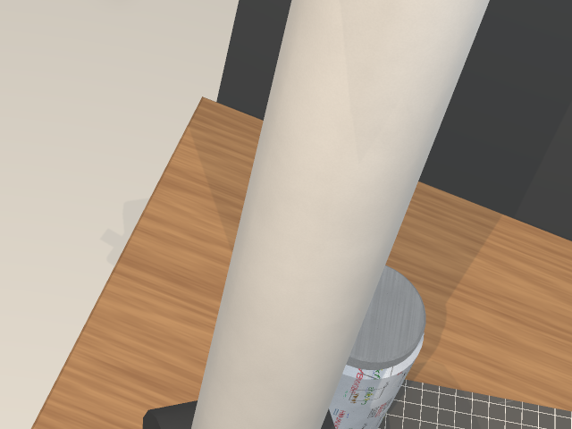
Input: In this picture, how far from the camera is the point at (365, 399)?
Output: about 940 mm
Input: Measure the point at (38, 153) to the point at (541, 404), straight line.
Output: about 1102 mm
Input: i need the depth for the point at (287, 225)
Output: about 559 mm
